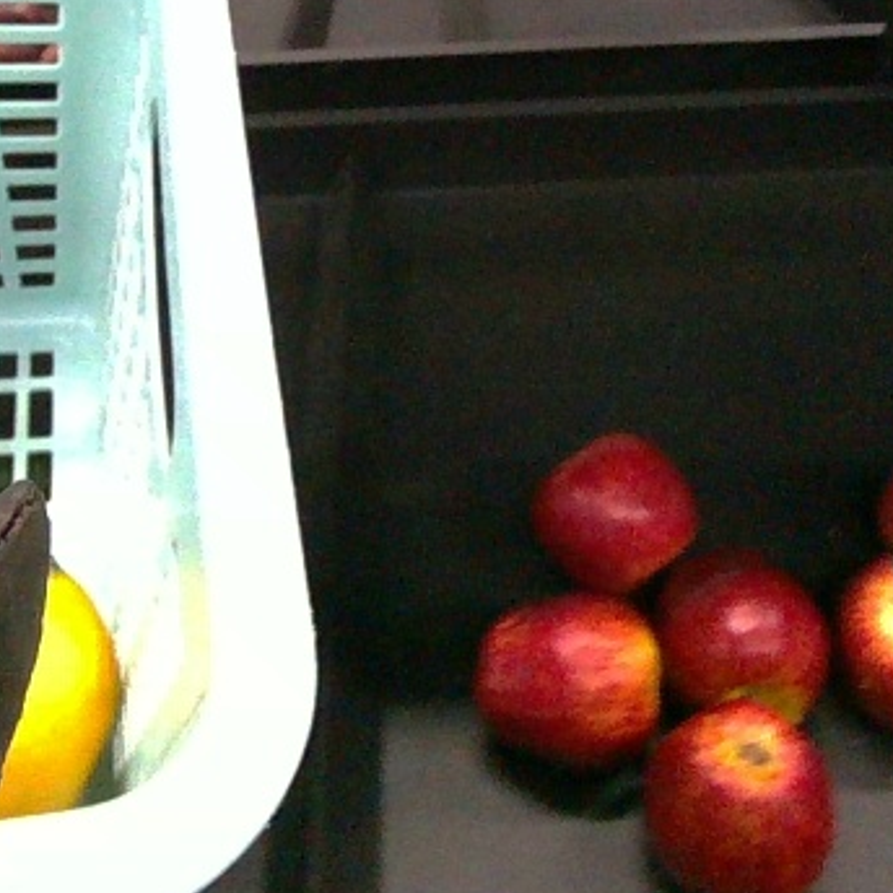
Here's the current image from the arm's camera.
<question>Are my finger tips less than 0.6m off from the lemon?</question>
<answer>Yes</answer>
